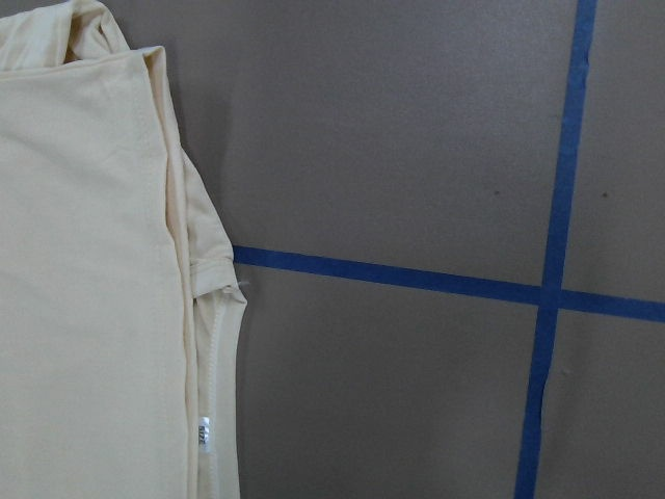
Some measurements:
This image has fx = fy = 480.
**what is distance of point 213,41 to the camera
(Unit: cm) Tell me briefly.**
The camera sees point 213,41 at a depth of 28.4 cm.

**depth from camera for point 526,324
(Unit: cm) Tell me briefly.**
Point 526,324 lies at roughly 25.2 cm from the camera.

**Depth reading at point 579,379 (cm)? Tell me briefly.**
By my estimate, point 579,379 is 24.8 cm from the camera.

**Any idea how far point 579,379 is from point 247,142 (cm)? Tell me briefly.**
Straight-line distance, point 579,379 to point 247,142: 22.0 cm.

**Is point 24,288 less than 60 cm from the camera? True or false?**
True

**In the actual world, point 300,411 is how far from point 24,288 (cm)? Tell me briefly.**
Point 300,411 and point 24,288 sit about 17.6 cm from each other.

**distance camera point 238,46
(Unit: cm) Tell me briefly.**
The camera sees point 238,46 at a depth of 28.2 cm.

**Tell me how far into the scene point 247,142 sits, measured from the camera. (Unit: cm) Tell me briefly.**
The distance from the camera to point 247,142 is 27.7 cm.

